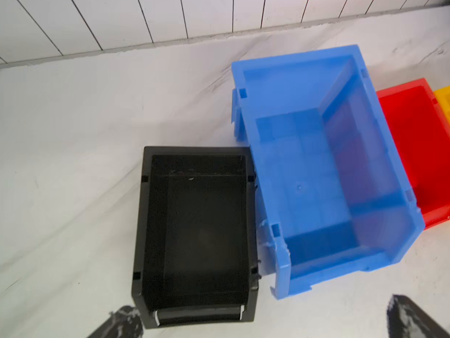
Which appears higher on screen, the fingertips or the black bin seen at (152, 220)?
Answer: The black bin seen at (152, 220)
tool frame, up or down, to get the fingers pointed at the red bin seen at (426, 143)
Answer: Down
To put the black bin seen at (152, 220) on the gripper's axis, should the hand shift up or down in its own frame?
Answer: Down
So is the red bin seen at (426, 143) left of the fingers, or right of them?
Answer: Right
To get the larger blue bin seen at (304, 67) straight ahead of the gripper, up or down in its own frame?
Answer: Up
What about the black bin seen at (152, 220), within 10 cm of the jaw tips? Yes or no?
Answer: No
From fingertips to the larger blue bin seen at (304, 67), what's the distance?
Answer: Approximately 25.7 cm
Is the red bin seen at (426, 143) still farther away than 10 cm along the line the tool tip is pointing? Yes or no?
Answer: Yes
